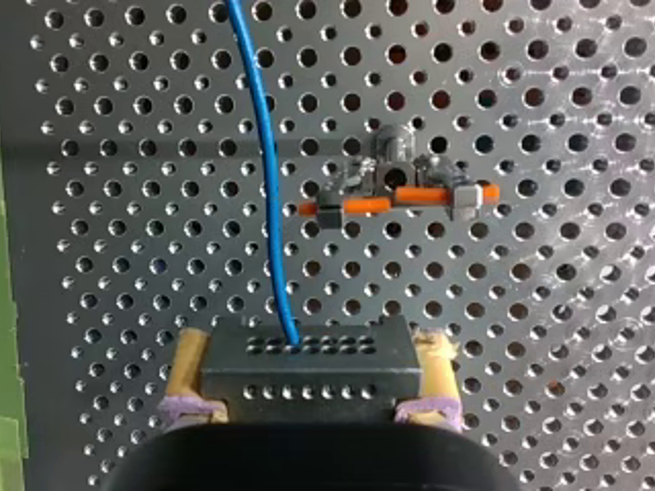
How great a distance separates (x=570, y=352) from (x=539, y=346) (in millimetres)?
15

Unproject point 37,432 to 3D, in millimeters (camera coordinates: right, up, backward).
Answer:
(-165, -107, -344)

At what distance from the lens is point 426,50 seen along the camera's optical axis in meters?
0.269

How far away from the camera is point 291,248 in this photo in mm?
309

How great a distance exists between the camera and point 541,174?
281 mm

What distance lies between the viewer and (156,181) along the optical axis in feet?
0.988

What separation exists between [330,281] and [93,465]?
178mm

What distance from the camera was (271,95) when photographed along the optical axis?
0.929 feet

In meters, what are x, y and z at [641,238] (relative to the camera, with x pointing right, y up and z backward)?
(0.141, 0.003, -0.284)

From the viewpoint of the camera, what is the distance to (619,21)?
0.850ft

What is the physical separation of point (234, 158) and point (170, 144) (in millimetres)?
32

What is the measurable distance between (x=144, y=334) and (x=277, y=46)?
0.161 m

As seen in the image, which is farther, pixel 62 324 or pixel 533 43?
pixel 62 324

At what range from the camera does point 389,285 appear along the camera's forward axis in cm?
30.4

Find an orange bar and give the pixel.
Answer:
(398, 191)

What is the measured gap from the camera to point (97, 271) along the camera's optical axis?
0.316m
